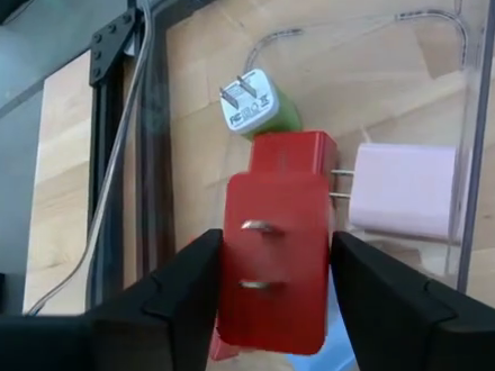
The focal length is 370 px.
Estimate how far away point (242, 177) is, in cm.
9.9
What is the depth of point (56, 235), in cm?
34.6
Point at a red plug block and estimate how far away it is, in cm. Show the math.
Location: (277, 219)
Edges: (269, 349), (280, 172)
Span in the image = sqrt((280 - 269)^2 + (349 - 172)^2) = 177 px
True span ≈ 4.5 cm
Distance = focal length * true span / span in the image = 370 * 4.5 / 177 = 9.4 cm
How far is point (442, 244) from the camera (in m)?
0.177
